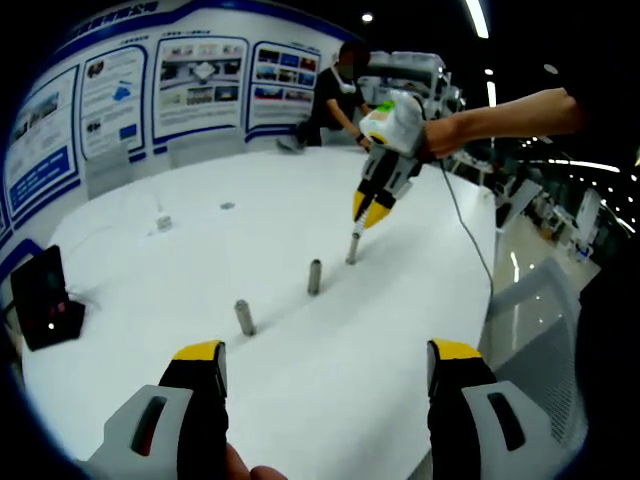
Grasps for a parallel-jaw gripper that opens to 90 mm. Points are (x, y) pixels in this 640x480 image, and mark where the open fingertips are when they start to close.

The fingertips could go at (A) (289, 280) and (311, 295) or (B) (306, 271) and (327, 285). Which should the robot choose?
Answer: B

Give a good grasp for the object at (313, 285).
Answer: [[301, 277], [328, 280]]

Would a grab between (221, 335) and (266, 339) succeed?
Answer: No

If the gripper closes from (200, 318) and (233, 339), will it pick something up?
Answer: No

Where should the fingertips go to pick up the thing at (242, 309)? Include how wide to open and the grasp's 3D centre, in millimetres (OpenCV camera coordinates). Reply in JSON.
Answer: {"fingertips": [[224, 319], [267, 322]], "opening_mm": 51, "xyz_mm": [-88, 86, 218]}

